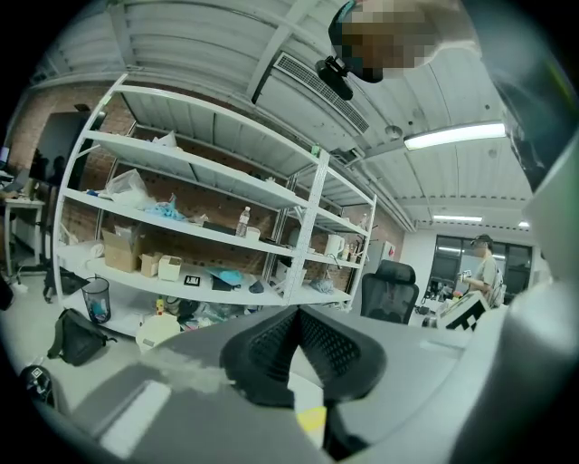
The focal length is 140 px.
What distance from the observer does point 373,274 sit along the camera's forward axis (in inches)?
39.19

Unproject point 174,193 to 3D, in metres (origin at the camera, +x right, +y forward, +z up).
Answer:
(-1.149, 1.061, 0.395)

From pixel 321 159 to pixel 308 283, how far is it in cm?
136.6

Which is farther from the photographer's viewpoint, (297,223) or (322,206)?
(322,206)

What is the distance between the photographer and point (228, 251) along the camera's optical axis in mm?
1359

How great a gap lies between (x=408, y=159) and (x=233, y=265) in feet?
9.438

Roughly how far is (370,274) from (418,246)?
3.977 meters

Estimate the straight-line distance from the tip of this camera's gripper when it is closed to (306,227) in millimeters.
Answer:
987

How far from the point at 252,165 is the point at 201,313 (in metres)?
1.555

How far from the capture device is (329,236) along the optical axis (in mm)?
1442

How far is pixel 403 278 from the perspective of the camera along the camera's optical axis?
0.868 metres

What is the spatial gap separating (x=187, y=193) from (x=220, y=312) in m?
1.172

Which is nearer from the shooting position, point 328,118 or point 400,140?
point 328,118

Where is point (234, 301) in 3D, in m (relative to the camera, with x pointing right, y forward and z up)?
(-0.391, 0.839, -0.463)

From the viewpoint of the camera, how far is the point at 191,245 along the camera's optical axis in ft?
3.863

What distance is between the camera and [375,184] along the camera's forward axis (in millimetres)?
2098

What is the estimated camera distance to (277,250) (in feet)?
3.213

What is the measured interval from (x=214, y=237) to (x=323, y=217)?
1.029 meters

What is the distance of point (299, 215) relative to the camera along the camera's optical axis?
47.17 inches

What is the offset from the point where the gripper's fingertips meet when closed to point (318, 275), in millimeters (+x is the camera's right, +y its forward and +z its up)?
(401, 1881, -585)

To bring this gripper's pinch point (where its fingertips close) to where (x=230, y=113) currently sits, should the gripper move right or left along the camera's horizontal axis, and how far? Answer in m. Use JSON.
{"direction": "left", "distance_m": 0.425}

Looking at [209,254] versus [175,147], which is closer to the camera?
[175,147]

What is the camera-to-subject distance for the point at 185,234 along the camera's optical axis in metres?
1.141

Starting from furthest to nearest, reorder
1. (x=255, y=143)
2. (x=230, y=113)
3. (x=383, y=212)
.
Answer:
(x=383, y=212)
(x=255, y=143)
(x=230, y=113)

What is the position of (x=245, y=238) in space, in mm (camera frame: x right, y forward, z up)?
(-311, 890, -34)

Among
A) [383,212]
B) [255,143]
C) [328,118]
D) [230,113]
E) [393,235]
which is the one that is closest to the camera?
[230,113]

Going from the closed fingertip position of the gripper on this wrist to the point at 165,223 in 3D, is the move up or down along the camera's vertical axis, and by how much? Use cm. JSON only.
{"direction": "up", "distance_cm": 11.3}
